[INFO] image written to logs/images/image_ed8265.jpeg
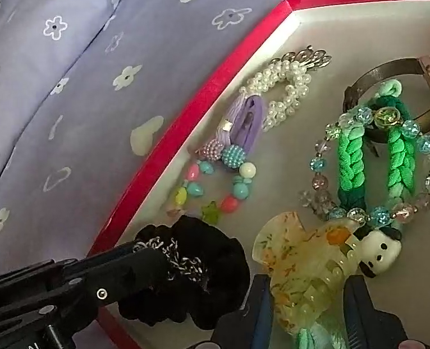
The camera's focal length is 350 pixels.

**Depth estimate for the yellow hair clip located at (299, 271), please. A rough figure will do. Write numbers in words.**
eleven centimetres

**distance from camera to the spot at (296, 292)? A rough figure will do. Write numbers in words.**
eleven centimetres

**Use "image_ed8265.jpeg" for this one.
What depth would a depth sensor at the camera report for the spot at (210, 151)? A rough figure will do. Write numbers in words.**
twenty-one centimetres

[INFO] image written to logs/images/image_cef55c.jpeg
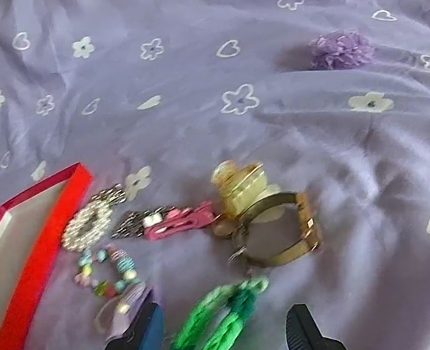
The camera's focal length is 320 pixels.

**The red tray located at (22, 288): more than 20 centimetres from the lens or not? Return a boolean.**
true

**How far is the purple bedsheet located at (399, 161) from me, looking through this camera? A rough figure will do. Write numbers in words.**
twenty-one centimetres

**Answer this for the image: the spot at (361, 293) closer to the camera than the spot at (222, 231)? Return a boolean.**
true

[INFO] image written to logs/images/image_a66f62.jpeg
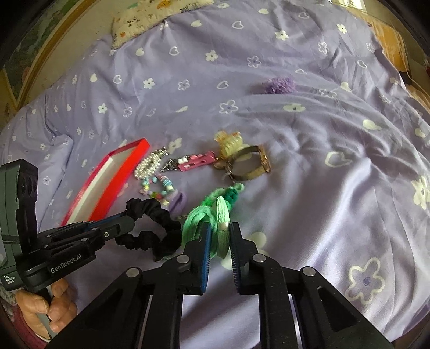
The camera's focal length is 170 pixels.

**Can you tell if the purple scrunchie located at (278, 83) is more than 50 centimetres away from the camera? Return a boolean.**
false

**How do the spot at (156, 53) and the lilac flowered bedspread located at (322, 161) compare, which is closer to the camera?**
the lilac flowered bedspread located at (322, 161)

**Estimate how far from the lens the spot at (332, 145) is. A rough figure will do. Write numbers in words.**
nineteen centimetres

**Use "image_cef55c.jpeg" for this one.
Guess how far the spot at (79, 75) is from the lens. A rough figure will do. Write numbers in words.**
fifty-six centimetres

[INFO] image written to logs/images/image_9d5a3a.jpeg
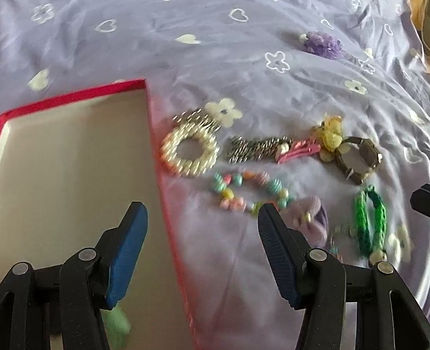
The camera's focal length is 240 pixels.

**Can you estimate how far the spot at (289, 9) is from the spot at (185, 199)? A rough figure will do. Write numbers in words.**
forty-eight centimetres

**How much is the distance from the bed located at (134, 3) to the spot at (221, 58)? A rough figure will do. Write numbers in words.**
twenty-one centimetres

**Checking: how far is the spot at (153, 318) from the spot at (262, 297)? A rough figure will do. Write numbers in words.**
eight centimetres

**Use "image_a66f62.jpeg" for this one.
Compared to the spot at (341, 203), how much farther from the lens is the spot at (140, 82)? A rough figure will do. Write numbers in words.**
thirty-six centimetres

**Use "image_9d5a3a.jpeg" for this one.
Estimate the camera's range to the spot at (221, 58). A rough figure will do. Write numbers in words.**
thirty-two centimetres

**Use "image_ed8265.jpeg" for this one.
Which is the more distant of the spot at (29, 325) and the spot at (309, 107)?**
the spot at (309, 107)

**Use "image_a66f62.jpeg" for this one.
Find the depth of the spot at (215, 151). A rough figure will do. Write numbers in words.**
twenty-six centimetres

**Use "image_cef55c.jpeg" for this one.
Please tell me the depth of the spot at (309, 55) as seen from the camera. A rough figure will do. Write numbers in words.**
thirty-eight centimetres

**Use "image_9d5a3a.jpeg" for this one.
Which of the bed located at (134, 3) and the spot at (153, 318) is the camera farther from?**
the bed located at (134, 3)

